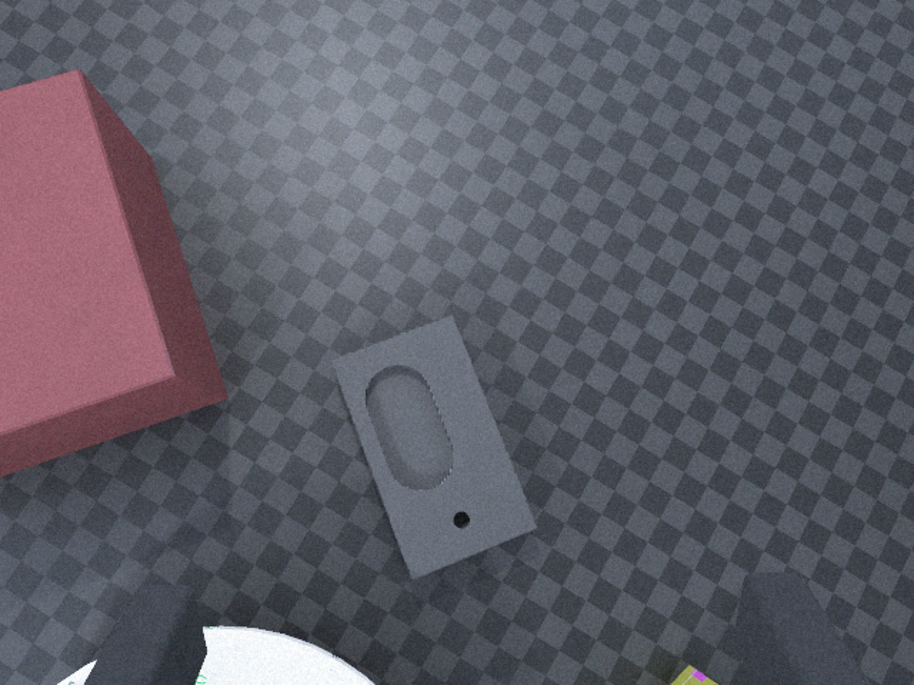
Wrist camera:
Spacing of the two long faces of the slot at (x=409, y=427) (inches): 1
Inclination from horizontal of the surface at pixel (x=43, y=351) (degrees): 0
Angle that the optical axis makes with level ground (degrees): 79
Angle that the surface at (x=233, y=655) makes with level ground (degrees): 41
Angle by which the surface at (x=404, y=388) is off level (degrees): 0
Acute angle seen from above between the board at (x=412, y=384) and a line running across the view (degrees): 69
